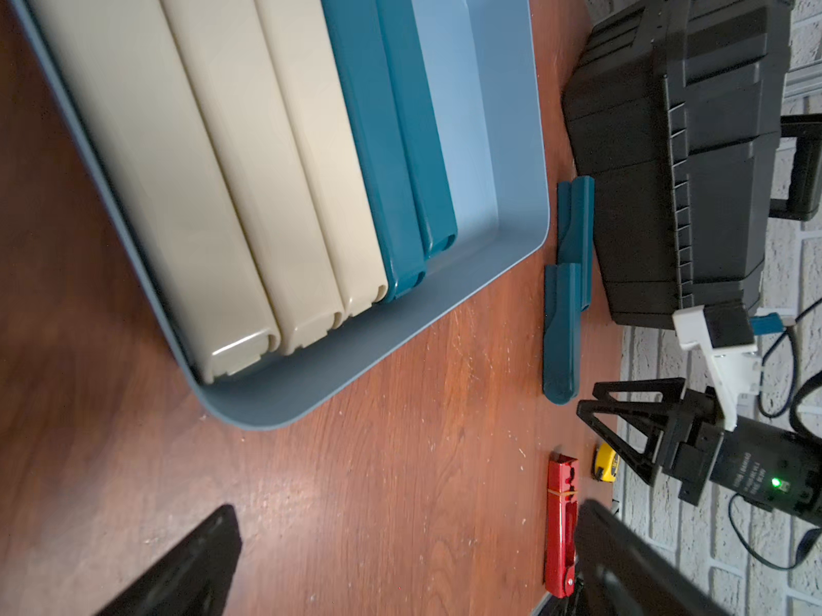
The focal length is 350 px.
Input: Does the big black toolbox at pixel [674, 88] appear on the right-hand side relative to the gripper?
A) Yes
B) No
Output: A
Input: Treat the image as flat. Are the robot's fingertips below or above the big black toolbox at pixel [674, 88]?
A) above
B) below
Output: B
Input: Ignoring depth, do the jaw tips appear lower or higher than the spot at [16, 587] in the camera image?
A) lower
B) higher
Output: B
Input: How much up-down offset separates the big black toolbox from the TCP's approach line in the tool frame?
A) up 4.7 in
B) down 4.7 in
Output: A
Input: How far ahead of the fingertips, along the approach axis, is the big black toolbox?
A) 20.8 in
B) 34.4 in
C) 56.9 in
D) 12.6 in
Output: D
